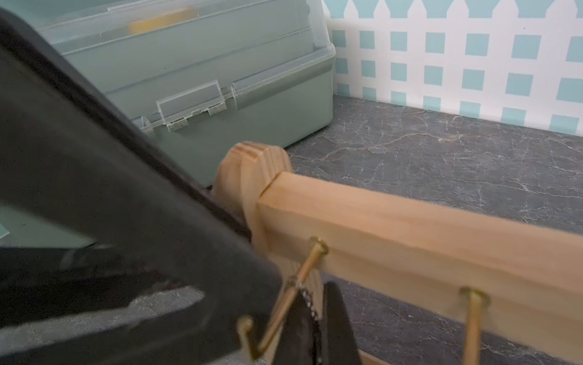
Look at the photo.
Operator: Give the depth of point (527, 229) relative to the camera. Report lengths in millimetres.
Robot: 68
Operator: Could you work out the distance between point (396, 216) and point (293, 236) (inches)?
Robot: 1.2
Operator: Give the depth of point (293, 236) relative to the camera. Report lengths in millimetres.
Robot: 95
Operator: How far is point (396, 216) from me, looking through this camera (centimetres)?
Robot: 7.9
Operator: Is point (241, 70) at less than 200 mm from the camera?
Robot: No.
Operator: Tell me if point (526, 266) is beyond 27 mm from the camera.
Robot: Yes.
